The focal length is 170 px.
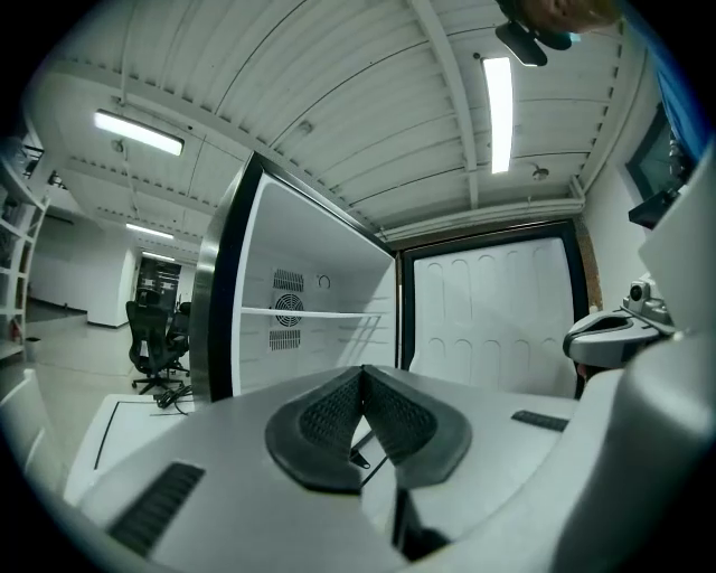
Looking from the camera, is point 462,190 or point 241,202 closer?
point 241,202

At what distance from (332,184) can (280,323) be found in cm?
243.0

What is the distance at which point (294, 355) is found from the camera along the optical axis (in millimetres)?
413

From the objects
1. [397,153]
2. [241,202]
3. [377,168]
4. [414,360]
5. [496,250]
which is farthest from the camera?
[377,168]

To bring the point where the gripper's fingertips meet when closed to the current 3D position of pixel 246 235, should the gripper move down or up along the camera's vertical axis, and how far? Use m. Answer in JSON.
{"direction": "up", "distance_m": 0.104}

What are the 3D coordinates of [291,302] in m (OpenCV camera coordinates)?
(-0.174, 0.048, 0.414)

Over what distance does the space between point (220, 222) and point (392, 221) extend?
11.020 ft

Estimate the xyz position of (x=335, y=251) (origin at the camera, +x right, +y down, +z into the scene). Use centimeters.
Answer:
(-5.7, -7.6, 38.8)

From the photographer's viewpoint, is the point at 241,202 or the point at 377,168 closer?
the point at 241,202

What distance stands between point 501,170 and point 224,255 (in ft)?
7.62

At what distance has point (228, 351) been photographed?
126mm

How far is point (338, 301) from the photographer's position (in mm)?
544

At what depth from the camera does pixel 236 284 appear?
0.469ft

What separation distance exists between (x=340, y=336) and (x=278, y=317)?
0.21m

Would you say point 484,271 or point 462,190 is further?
point 462,190

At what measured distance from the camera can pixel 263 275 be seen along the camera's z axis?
0.36 metres

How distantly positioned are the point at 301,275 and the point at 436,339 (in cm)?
38.3

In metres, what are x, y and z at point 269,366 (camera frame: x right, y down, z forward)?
(-0.213, 0.194, 0.348)

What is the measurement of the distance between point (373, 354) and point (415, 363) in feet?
0.41

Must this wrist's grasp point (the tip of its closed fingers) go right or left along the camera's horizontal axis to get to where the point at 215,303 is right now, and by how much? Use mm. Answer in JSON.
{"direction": "left", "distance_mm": 136}

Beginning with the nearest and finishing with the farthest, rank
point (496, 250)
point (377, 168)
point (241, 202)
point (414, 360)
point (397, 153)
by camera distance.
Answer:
point (241, 202)
point (496, 250)
point (414, 360)
point (397, 153)
point (377, 168)

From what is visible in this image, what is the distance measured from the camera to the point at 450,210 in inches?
105.31

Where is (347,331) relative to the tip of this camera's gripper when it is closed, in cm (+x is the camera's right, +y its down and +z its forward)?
(-4.6, 9.4, 39.8)

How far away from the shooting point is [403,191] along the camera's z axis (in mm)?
2361

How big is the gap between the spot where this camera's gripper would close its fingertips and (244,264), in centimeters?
15.1

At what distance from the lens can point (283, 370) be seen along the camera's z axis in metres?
0.38

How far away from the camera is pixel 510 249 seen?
284 mm
